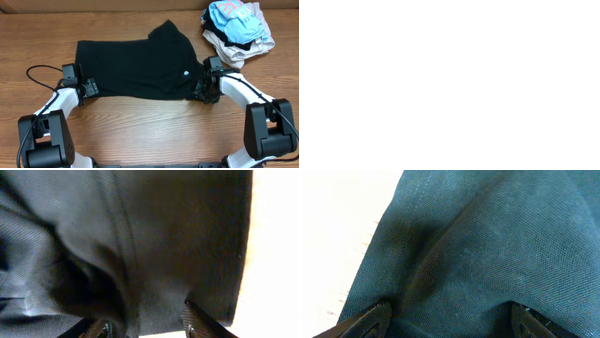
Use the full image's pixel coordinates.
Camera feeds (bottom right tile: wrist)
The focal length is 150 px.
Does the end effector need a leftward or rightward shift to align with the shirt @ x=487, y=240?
Confirmed: right.

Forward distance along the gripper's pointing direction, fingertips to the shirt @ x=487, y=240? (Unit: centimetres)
1 cm in the pointing direction.

